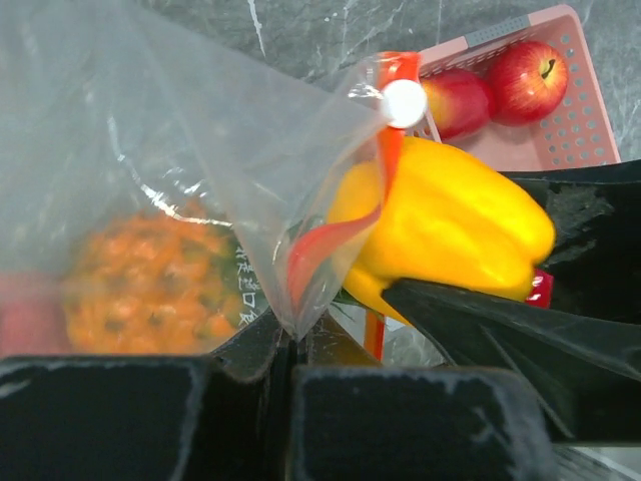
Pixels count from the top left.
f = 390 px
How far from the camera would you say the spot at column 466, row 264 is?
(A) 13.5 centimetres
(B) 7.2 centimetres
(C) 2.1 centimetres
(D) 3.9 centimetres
(A)
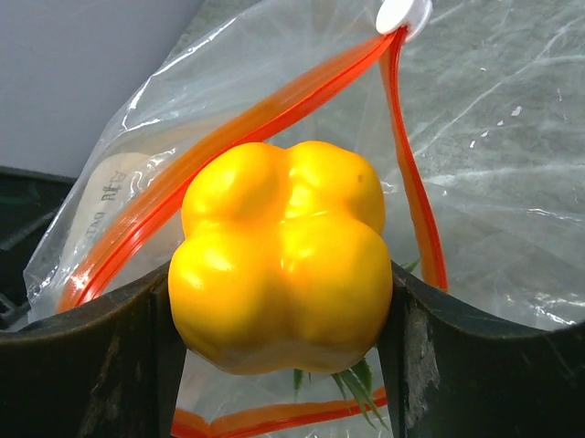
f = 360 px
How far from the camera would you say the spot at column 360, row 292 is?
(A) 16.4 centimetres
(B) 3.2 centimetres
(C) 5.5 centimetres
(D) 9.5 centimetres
(D)
